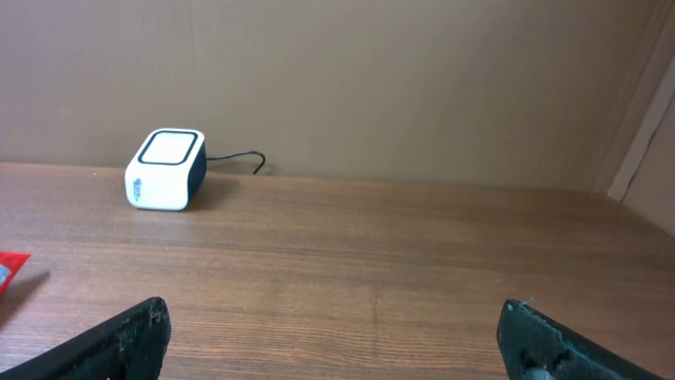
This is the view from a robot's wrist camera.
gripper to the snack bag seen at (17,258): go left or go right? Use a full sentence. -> Aligning the TCP with the snack bag seen at (17,258) requires a shift to the left.
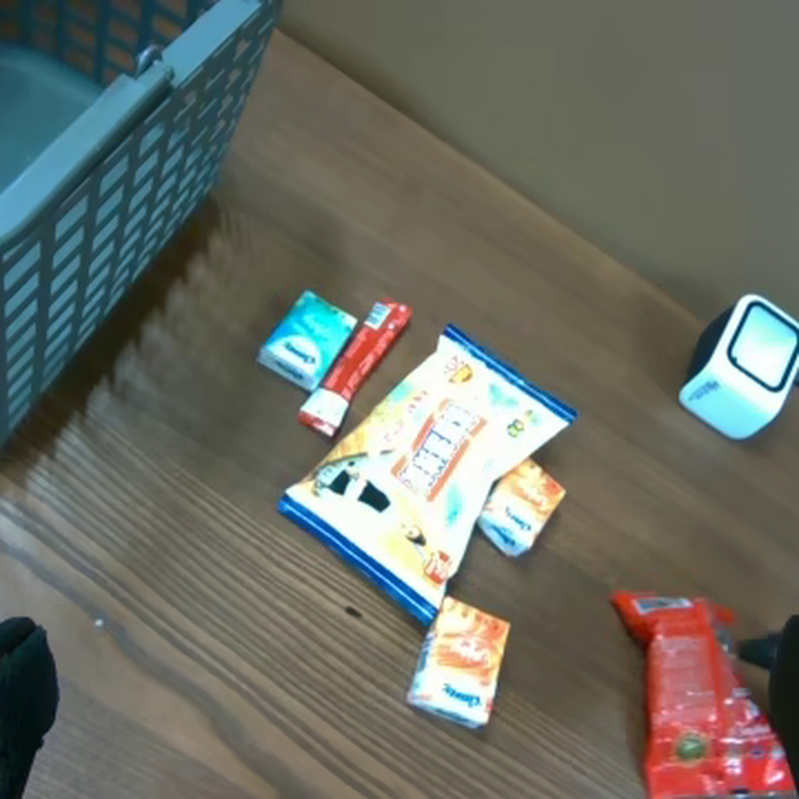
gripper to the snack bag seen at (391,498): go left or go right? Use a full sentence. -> Aligning the TCP with the snack bag seen at (391,498) requires a shift to the left.
